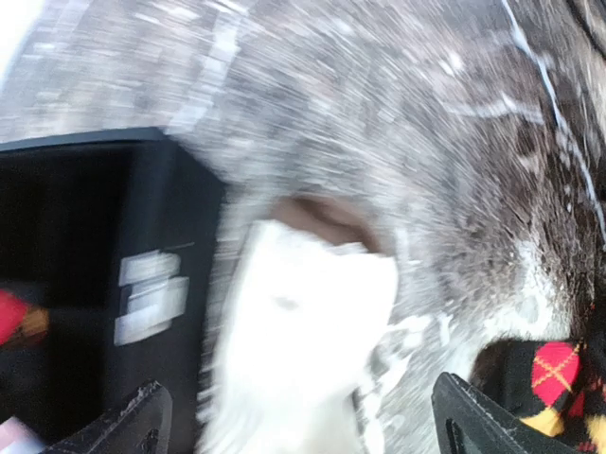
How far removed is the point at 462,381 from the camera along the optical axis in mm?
79

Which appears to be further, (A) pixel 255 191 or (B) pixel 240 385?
(A) pixel 255 191

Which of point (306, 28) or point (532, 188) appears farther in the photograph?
point (306, 28)

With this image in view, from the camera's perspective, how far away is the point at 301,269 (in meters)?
0.166

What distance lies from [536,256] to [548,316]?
0.115 ft

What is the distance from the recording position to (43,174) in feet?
0.504

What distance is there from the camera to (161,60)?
8.62 inches

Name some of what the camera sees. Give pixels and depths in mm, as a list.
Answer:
- cream sock [303,331]: 156 mm

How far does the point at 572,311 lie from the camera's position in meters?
0.136

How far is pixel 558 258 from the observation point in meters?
0.143

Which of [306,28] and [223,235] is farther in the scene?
[306,28]

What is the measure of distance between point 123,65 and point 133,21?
61mm

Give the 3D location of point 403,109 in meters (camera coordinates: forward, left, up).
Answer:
(0.176, -0.064, 0.070)

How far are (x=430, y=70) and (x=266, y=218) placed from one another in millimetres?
139

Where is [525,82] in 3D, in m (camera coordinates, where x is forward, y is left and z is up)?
(0.164, -0.154, 0.097)

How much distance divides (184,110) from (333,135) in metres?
0.104

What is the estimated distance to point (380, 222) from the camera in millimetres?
167

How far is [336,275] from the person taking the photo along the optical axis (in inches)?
6.34
